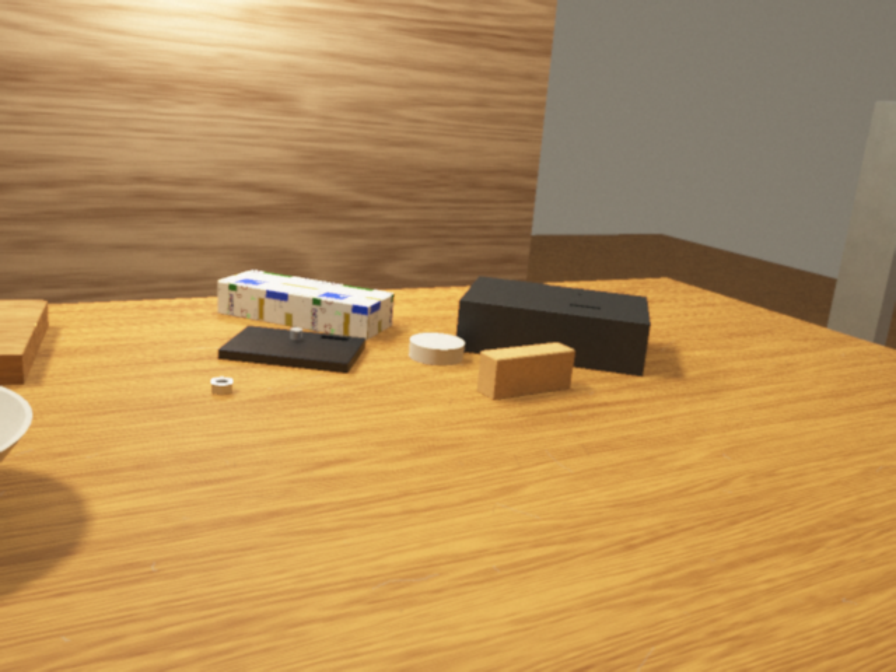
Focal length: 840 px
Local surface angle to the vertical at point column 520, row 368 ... 0 deg
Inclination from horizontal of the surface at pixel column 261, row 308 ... 90 deg
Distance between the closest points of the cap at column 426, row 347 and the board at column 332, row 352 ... 3.4 cm
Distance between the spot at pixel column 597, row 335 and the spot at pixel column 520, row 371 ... 9.7 cm
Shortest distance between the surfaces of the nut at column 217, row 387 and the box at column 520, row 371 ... 15.9 cm
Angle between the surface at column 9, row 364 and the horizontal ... 90 deg
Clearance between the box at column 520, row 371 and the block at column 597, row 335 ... 3.9 cm
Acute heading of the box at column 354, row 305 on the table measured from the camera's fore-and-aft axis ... 72 deg
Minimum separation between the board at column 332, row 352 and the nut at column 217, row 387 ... 5.2 cm
